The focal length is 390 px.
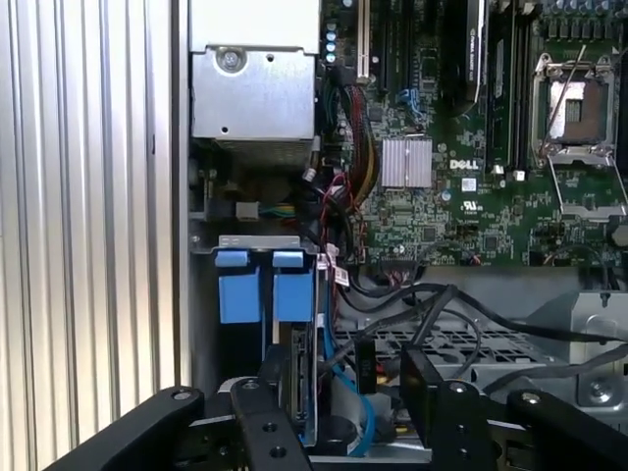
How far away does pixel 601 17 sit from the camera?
346 millimetres

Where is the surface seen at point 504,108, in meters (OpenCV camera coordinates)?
(0.162, -0.112, 0.326)

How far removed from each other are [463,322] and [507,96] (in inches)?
8.08

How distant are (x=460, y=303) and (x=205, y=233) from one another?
257 mm

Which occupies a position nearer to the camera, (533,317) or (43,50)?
(533,317)

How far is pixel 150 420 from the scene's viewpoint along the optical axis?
98 millimetres

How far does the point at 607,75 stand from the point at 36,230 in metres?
0.541

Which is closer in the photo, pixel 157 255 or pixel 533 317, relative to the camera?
pixel 533 317

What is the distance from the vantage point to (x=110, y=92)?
353 millimetres

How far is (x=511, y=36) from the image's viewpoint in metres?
0.325

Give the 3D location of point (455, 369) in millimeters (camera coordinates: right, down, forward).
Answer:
(103, 93, 280)

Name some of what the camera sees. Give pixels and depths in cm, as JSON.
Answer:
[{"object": "disk", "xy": [301, 377], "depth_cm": 22.2}, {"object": "motherboard", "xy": [471, 187], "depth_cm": 35.1}]

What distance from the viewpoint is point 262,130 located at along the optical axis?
19.9cm

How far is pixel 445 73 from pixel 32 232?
15.50 inches

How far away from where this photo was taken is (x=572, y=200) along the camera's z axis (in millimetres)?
358

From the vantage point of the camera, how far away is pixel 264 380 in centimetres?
12.2

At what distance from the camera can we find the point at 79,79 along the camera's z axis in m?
0.350

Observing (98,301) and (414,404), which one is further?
(98,301)
